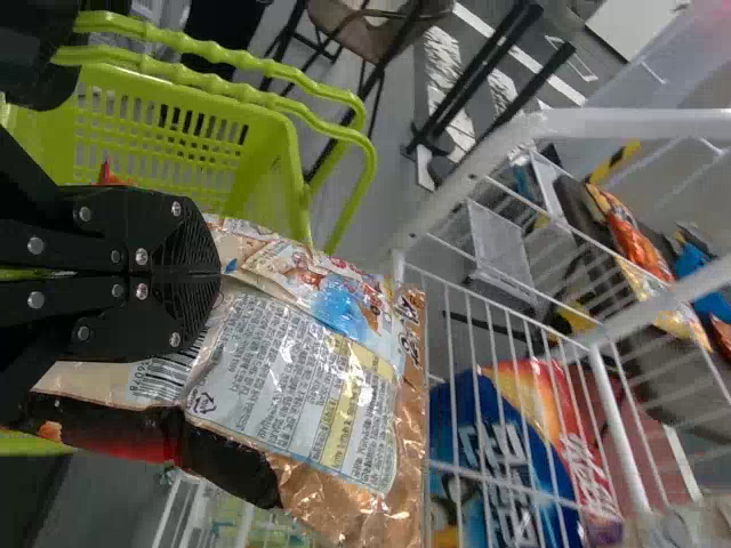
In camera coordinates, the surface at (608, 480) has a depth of 37.9 centimeters.
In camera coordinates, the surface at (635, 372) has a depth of 92.2 centimeters.
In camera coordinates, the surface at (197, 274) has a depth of 15.0 centimeters.
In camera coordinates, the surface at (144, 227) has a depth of 12.5 centimeters.
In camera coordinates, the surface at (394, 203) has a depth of 208.2 centimeters.
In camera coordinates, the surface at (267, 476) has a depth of 15.5 centimeters.
